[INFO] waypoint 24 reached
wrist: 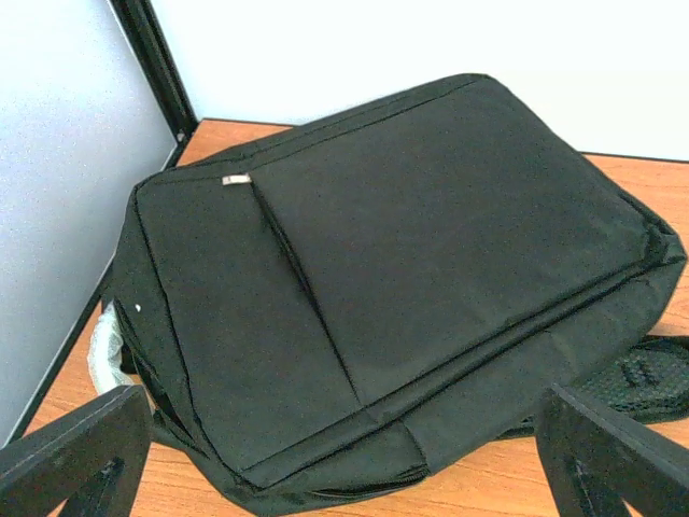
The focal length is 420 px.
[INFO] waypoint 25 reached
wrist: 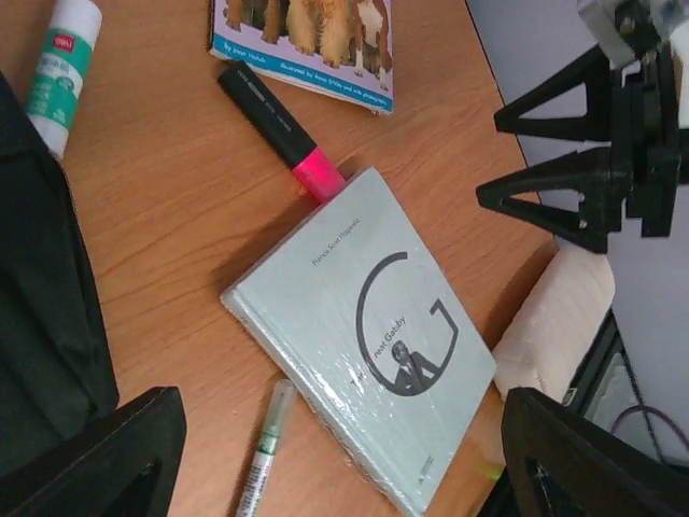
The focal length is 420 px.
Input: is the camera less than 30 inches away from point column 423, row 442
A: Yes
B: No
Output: A
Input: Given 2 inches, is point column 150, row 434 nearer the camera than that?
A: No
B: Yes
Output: A
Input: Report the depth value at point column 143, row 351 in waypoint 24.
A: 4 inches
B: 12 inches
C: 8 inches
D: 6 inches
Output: B
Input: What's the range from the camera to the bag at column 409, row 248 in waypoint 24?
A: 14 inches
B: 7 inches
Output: A
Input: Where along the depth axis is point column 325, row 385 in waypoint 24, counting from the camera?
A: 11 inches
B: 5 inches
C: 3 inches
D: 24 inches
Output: A
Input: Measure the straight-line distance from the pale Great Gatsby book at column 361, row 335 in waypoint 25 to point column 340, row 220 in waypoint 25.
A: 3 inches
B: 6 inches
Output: A
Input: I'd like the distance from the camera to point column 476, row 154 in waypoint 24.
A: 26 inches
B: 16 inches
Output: B
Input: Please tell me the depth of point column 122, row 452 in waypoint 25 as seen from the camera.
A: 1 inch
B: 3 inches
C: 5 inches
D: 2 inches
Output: B
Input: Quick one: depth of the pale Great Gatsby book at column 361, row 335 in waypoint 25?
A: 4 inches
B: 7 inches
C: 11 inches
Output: C
